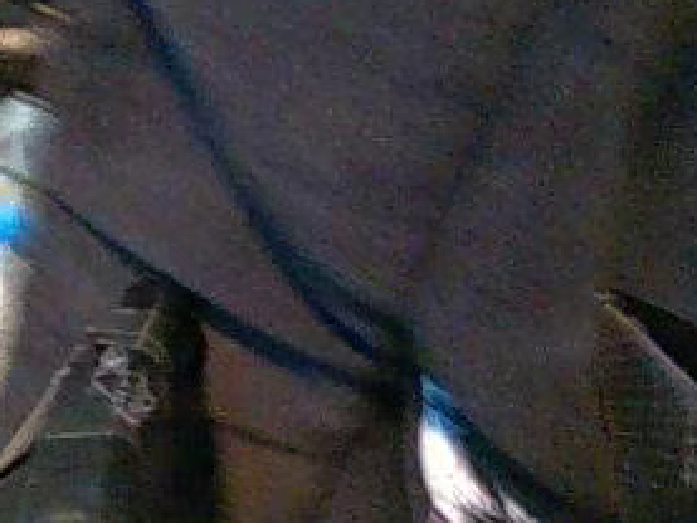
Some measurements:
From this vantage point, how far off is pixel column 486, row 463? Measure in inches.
3.9 in
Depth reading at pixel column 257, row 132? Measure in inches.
3.9 in
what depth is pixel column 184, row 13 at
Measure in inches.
3.7 in
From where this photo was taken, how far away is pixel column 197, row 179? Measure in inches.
4.2 in
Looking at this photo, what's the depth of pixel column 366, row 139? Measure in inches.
3.7 in
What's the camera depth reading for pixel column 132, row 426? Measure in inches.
3.4 in
